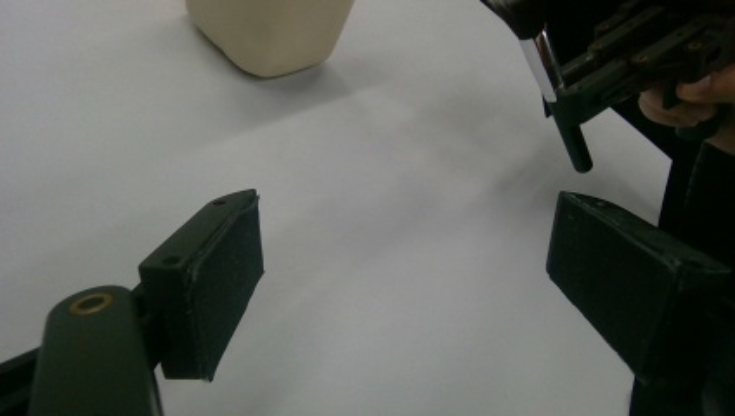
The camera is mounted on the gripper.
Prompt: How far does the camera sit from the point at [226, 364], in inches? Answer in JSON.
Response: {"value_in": 5.7}

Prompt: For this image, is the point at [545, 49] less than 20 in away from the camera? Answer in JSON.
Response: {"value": true}

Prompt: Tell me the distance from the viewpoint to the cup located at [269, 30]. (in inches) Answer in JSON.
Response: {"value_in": 8.2}

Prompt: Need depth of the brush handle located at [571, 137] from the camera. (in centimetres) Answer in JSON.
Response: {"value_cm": 23.4}

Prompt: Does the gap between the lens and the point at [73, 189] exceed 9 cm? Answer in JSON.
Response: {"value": true}

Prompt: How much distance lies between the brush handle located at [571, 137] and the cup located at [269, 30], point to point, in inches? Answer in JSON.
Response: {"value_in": 7.5}

